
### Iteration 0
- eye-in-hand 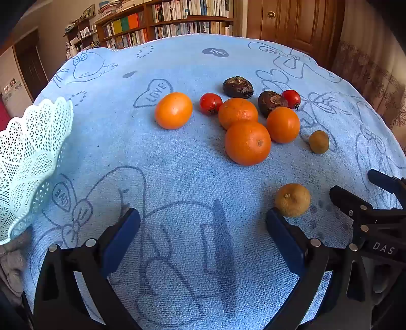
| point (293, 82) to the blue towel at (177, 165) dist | 0.27 m |

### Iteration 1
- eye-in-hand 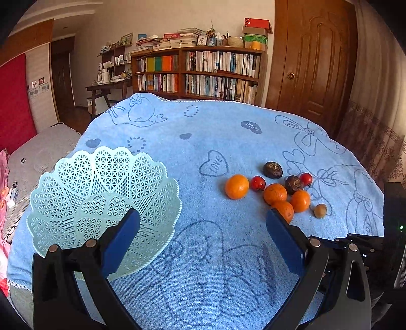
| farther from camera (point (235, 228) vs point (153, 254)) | point (235, 228) |
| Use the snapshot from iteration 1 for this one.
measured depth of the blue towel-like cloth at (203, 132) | 0.40 m |

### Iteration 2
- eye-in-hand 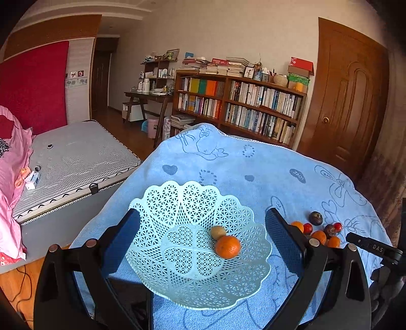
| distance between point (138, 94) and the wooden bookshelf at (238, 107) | 1.63 m |
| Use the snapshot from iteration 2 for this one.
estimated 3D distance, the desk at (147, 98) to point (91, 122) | 0.91 m |

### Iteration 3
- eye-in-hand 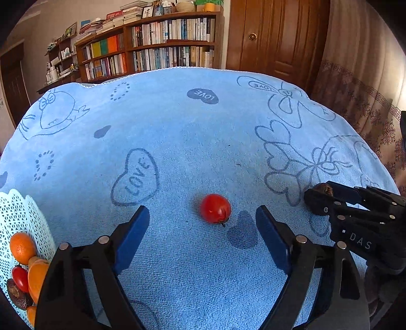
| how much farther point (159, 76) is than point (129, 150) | 0.16 m |
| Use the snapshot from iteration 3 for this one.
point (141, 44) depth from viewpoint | 0.99 m |
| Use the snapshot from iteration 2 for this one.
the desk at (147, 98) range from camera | 2.00 m |
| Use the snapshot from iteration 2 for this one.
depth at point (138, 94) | 2.18 m |
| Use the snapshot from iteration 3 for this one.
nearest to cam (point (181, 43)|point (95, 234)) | point (95, 234) |
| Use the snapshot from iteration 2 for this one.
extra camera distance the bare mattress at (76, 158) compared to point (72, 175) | 0.18 m |
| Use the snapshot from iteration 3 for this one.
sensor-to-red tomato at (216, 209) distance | 0.12 m |
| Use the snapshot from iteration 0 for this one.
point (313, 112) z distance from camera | 0.18 m |
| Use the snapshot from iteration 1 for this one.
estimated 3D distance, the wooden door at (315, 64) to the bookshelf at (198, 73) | 1.16 m |
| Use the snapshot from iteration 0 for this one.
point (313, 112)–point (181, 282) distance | 0.26 m |
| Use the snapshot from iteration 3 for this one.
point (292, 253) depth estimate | 0.06 m |
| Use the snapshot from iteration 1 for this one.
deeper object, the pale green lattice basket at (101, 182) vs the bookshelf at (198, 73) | the bookshelf |
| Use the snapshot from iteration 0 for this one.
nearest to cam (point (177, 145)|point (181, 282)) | point (181, 282) |
